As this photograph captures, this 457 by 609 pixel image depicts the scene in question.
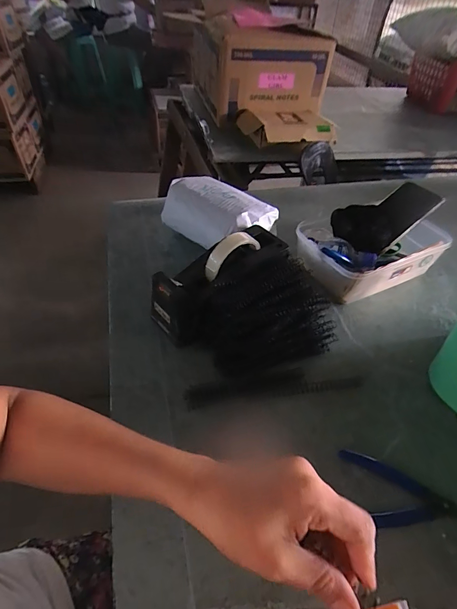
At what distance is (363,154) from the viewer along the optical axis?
1518mm

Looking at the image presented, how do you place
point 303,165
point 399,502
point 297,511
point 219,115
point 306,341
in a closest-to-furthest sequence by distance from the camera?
point 297,511 < point 399,502 < point 306,341 < point 303,165 < point 219,115

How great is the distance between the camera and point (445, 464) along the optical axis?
390 millimetres

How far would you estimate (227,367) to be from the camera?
1.479 ft

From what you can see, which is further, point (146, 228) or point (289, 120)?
point (289, 120)

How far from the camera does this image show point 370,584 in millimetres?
207

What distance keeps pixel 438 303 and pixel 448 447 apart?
10.71 inches

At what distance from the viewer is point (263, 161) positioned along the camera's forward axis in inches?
54.87

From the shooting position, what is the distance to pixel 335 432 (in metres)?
0.402

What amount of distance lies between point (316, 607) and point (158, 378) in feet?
0.908

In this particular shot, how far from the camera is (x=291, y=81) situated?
5.016 ft

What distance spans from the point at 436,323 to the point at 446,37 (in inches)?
77.99

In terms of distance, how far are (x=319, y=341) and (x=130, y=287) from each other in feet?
1.039

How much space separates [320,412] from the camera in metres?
0.417

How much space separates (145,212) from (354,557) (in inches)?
26.71

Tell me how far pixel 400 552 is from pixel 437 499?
7.5 centimetres

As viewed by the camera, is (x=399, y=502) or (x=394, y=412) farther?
(x=394, y=412)

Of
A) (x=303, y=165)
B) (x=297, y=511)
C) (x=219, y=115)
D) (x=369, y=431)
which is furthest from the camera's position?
(x=219, y=115)

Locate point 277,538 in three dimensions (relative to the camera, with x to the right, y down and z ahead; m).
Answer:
(0.028, 0.135, 0.203)

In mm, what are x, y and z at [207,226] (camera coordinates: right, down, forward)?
(-35, -132, 600)

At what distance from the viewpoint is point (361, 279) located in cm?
51.6

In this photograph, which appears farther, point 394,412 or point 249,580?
point 394,412

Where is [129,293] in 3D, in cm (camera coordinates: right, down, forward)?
(-16.3, -1.8, 58.1)
